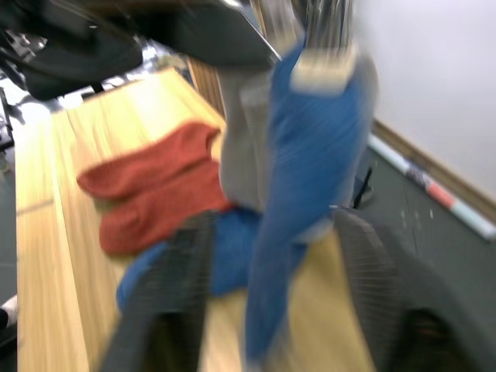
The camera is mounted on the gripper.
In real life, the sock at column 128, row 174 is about 18.6 centimetres long.
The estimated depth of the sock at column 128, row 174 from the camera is 38.2 centimetres.
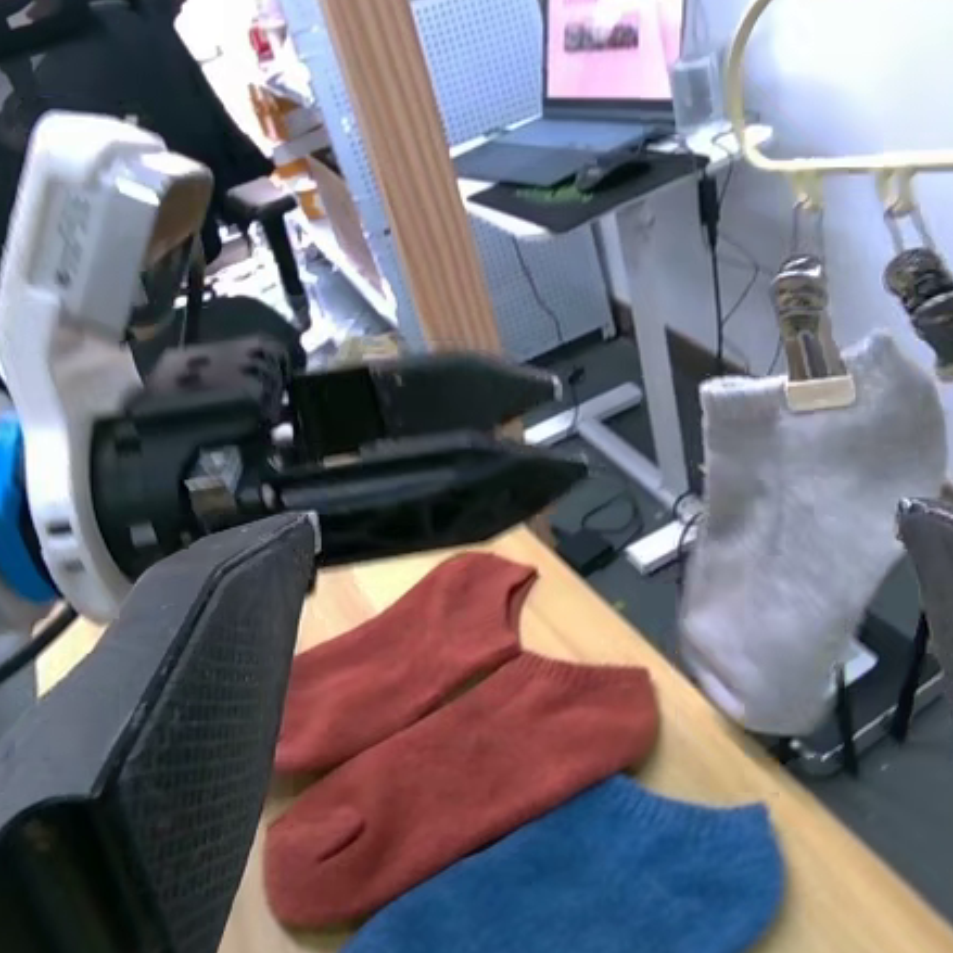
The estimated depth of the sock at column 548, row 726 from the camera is 40.0 centimetres.
